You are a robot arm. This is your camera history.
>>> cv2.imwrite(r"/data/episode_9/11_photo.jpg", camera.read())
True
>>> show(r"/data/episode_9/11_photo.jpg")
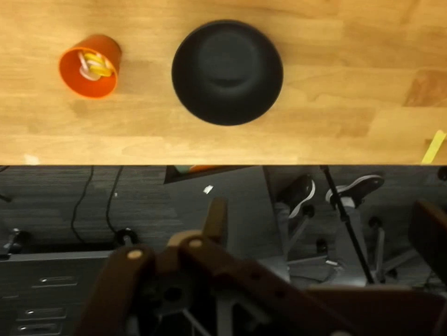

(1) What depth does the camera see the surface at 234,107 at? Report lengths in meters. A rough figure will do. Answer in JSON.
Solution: {"value_m": 0.59}
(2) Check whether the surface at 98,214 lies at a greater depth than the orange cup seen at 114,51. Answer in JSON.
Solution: {"value": true}
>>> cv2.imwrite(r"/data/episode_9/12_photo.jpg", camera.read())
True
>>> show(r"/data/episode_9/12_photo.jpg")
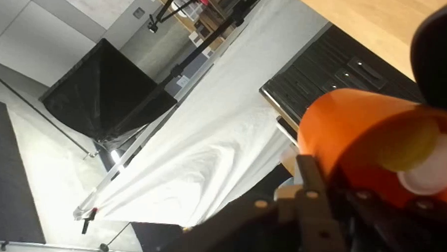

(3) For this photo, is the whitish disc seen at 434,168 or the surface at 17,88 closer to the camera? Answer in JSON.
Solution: {"value": "whitish disc seen at 434,168"}
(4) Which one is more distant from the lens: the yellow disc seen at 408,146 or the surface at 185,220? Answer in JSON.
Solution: {"value": "surface at 185,220"}
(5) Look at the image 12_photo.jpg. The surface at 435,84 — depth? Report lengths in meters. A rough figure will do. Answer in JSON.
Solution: {"value_m": 0.18}
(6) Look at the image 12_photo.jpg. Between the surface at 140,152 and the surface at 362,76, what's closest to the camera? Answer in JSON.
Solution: {"value": "surface at 362,76"}
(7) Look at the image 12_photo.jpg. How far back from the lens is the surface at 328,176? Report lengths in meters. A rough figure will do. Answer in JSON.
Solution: {"value_m": 0.14}
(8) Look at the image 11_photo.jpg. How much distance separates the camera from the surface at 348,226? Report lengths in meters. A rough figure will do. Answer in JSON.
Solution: {"value_m": 1.10}
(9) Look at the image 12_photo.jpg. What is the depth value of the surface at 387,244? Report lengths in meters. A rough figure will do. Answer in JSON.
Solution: {"value_m": 0.09}
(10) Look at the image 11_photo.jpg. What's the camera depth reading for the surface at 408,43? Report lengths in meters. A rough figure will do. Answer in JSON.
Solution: {"value_m": 0.55}
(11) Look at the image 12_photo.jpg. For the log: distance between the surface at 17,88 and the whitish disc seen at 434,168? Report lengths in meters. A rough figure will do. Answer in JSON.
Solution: {"value_m": 6.25}
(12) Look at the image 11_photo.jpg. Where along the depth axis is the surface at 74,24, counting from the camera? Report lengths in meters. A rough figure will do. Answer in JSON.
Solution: {"value_m": 0.54}
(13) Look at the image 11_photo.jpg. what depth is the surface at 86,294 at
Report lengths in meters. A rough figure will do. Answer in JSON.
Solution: {"value_m": 1.73}
